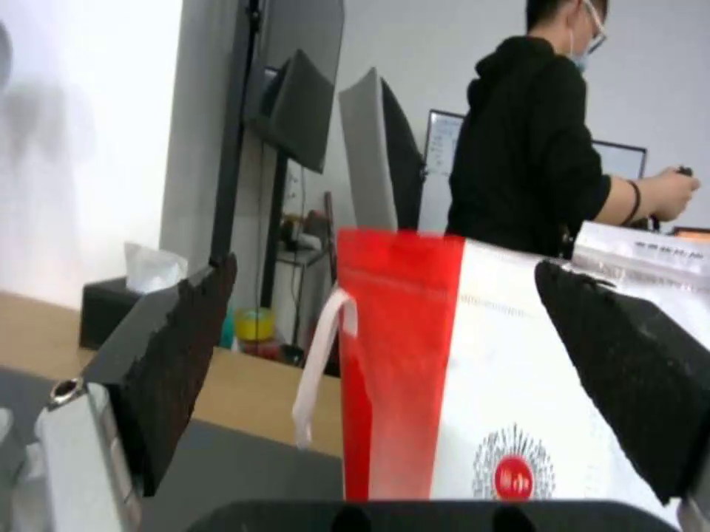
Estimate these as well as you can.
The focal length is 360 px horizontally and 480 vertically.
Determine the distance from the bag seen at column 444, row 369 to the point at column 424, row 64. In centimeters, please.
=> 278.0 centimeters
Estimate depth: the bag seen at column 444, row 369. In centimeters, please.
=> 21.0 centimeters
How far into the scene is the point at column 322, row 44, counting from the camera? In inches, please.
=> 54.2 inches
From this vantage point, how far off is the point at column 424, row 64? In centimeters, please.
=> 268.4 centimeters
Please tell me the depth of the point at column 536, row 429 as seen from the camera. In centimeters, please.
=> 20.4 centimeters
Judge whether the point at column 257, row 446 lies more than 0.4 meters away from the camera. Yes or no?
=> Yes
